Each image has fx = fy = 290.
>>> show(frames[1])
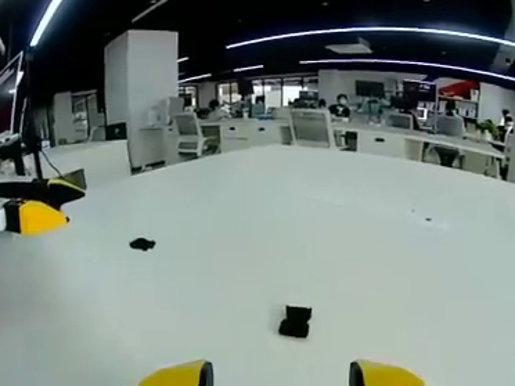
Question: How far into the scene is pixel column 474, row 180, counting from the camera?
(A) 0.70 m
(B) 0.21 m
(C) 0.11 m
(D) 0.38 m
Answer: (A)

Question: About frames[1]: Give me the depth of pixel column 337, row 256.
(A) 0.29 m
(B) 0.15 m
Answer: (A)

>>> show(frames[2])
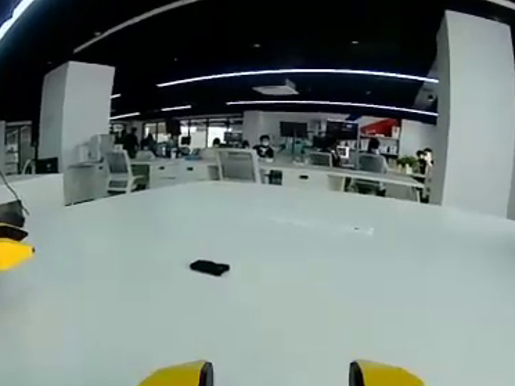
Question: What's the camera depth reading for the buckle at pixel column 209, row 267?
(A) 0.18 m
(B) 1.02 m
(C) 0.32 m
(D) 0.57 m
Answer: (C)

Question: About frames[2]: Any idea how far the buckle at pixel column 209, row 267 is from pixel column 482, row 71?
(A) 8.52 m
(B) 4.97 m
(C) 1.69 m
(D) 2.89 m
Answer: (D)

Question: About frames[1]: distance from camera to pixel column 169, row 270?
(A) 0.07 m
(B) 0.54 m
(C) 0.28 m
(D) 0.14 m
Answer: (C)

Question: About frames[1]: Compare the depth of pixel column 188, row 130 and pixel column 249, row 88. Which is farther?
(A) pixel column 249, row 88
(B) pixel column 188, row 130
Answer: (A)

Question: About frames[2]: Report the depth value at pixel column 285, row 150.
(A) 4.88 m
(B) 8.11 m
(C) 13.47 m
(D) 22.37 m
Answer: (A)

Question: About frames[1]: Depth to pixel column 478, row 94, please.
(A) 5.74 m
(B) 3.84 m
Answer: (B)

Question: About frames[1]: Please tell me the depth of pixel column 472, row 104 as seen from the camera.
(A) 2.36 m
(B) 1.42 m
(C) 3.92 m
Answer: (C)

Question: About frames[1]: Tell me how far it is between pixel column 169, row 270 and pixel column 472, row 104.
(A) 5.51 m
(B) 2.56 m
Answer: (A)

